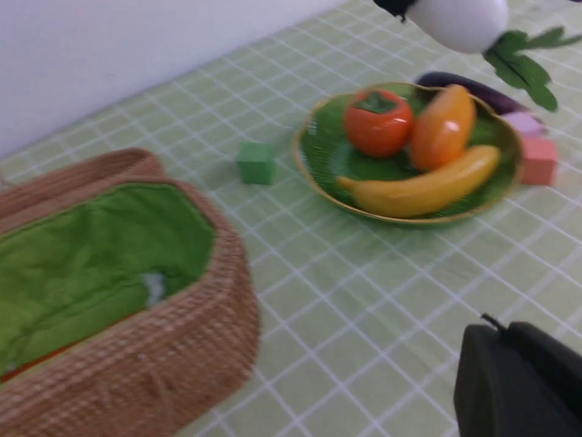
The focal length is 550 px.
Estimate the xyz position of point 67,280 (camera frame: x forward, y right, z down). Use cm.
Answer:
(48.8, -19.9, 5.6)

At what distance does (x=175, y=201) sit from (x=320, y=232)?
6.28 inches

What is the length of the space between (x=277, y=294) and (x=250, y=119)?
28.0 cm

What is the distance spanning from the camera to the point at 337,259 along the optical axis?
1.681ft

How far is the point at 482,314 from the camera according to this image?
17.97 inches

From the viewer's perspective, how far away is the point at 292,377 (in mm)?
434

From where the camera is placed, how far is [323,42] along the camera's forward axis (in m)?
0.82

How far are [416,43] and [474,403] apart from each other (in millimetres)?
765

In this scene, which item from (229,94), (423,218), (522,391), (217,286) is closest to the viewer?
(522,391)

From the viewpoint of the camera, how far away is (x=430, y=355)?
1.422 feet

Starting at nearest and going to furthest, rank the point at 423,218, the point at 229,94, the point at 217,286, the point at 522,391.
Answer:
the point at 522,391 < the point at 217,286 < the point at 423,218 < the point at 229,94

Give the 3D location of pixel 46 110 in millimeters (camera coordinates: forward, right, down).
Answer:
(697, -310, -137)

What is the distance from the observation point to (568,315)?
0.45 metres

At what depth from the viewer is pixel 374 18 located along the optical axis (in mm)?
863

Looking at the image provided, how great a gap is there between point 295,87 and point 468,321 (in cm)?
41.0

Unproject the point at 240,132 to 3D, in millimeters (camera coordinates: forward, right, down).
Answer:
(670, -61, -106)

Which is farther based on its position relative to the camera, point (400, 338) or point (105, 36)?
point (105, 36)

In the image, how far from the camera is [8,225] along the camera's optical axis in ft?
1.46

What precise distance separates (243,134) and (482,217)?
0.965ft

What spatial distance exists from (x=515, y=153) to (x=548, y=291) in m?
0.15

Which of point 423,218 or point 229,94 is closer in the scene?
point 423,218

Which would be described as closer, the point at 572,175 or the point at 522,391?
the point at 522,391

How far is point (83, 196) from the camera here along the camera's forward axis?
0.46 metres
